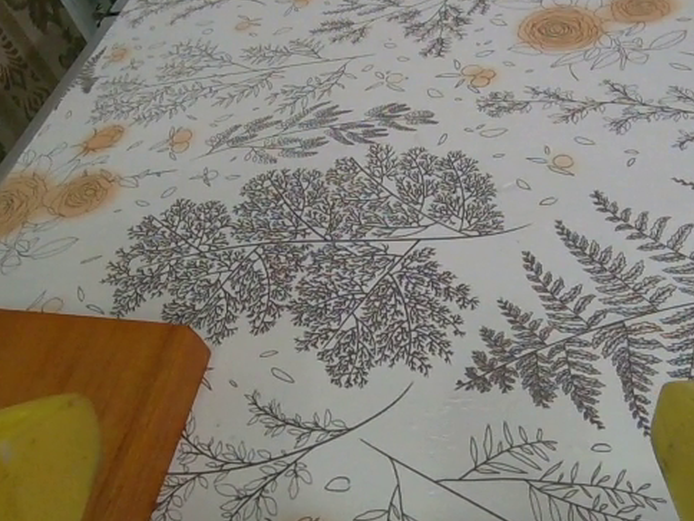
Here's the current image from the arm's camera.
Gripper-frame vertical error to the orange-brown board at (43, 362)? You'd move 5.0 cm down.
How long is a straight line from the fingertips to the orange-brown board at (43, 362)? Something like 13.6 cm.
